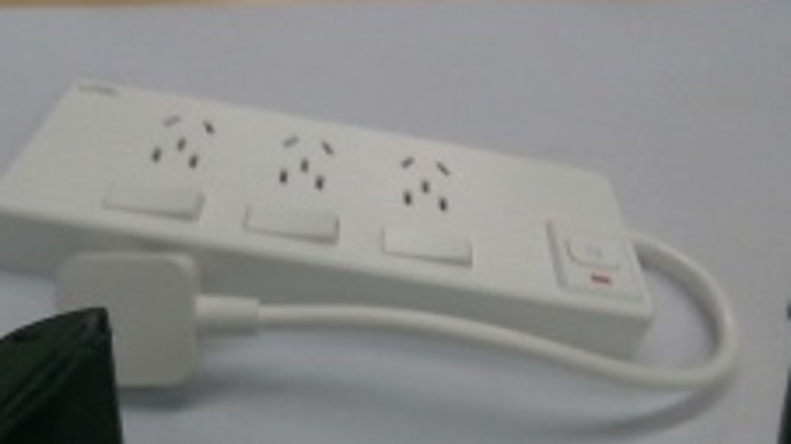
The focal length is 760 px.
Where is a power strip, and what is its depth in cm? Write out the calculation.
Location: (330, 215)
Edge pixels: (7, 169), (634, 259)
Size in pixels = √((634 − 7)² + (259 − 169)²) = 633 px
True size ≈ 20.9 cm
Distance = focal length × true size / size in pixels = 760 × 20.9 / 633 = 25.1 cm
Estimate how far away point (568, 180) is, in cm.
29.7
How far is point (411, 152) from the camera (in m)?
0.291
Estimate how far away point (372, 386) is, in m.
0.233
